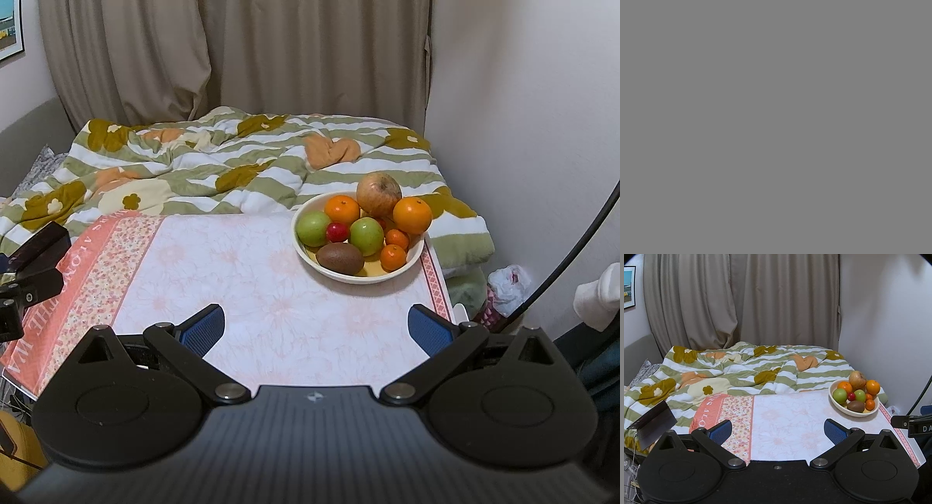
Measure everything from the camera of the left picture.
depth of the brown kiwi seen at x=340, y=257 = 14.5 inches
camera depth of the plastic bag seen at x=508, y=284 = 27.3 inches
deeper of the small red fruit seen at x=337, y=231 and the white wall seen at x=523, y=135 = the white wall
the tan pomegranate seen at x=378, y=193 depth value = 16.5 inches
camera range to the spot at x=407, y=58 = 48.4 inches
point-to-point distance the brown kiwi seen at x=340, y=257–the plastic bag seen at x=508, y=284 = 24.8 inches
